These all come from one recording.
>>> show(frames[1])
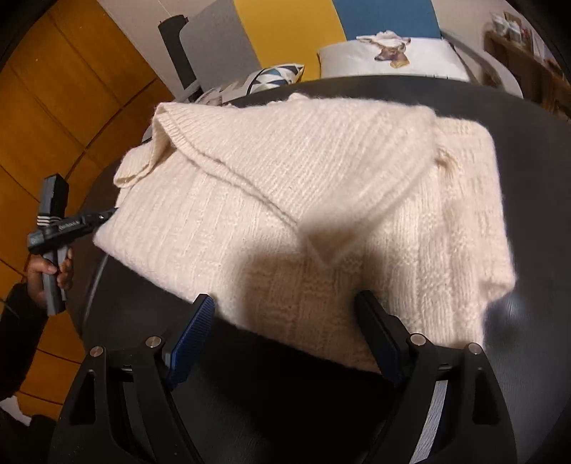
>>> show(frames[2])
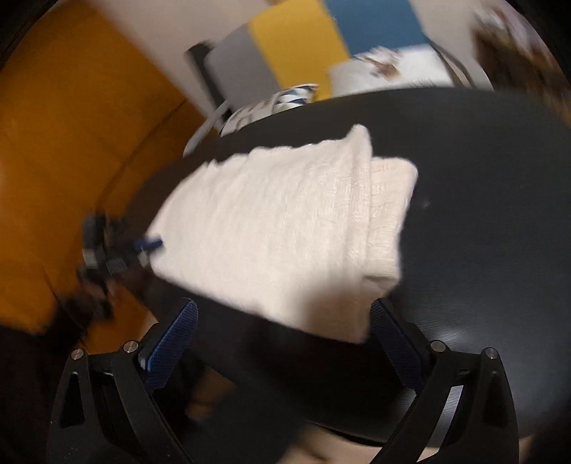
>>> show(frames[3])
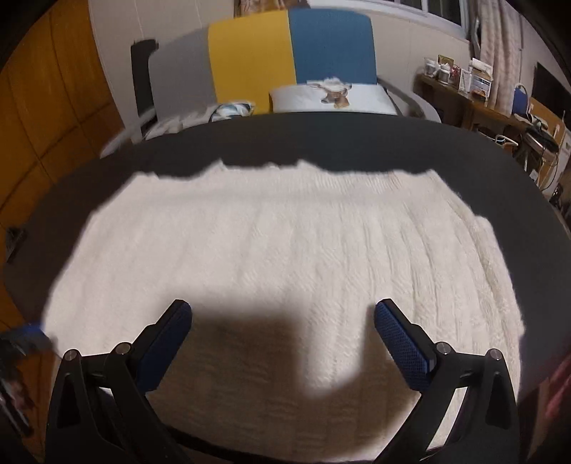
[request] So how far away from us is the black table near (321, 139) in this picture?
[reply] 32.4 centimeters
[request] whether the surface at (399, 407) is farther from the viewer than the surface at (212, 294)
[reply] No
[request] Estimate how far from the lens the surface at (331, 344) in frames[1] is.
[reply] 10.8 centimeters
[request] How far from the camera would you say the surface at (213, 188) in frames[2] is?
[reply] 41.2 centimeters
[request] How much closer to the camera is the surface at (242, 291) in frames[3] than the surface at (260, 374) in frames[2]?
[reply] 8.3 centimeters
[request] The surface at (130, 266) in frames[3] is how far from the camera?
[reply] 15.2 centimeters
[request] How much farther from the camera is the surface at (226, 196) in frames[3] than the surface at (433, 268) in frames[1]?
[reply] 10.0 centimeters
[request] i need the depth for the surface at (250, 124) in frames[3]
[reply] 40.6 centimeters
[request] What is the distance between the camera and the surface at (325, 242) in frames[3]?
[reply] 14.8 centimeters
